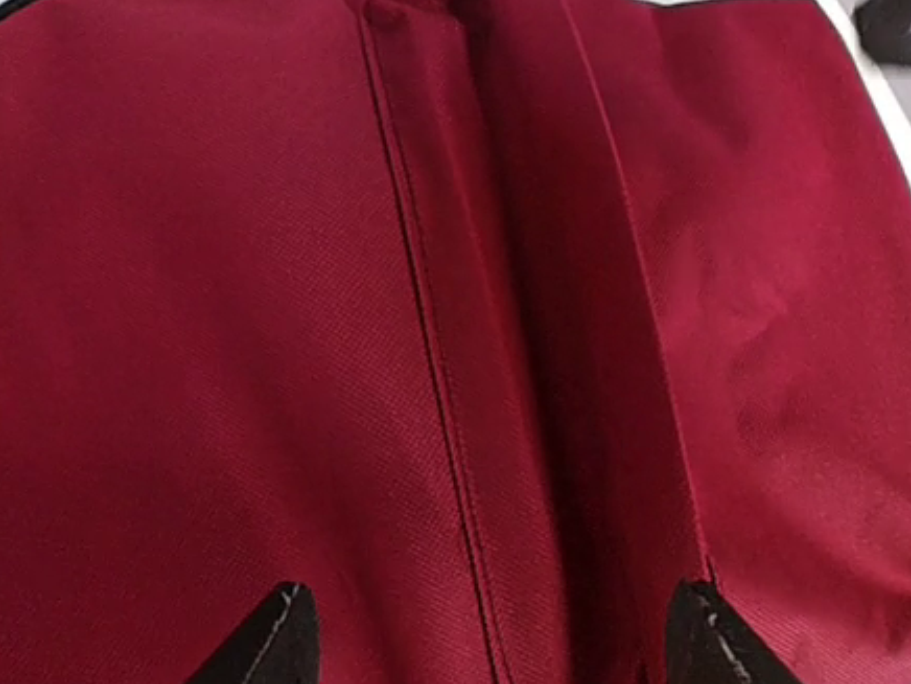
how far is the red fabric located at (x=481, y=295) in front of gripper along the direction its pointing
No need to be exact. 80 millimeters.
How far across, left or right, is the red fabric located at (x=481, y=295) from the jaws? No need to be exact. Left 5 millimeters.
